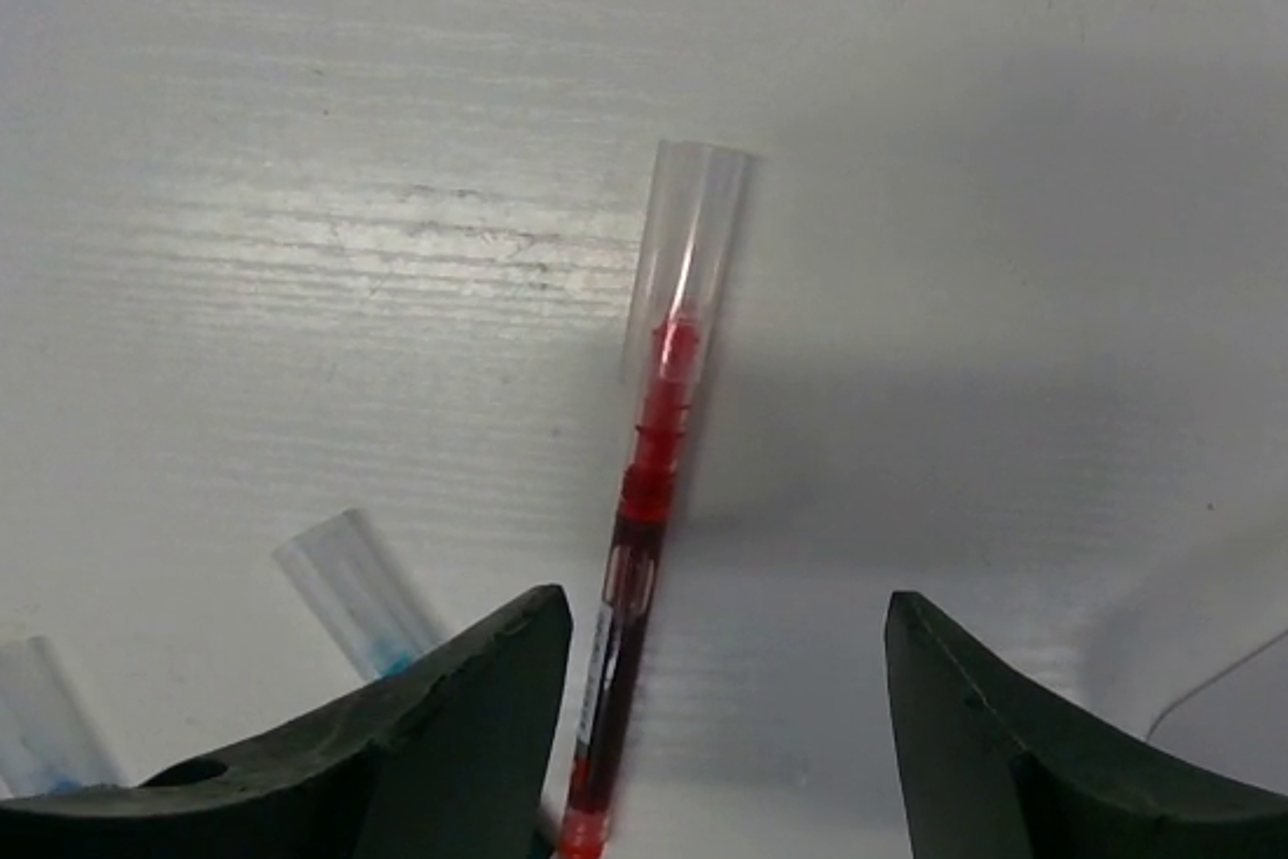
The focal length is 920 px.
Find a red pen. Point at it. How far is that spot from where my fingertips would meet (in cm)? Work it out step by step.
Where the fingertips would meet: pixel (722, 612), depth ≈ 14.9 cm
Red pen: pixel (699, 179), depth ≈ 15.8 cm
Forward = object depth − fingertip depth = 15.8 − 14.9 = 0.9 cm
Right of the fingertips ≈ -0.4 cm
Down from the fingertips ≈ -7.3 cm
Distance = √(forward² + right² + down²) = √(0.9² + (-0.4)² + (-7.3)²) = 7.4 cm
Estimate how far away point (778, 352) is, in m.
0.166
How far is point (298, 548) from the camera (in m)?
0.174
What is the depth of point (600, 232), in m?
0.160
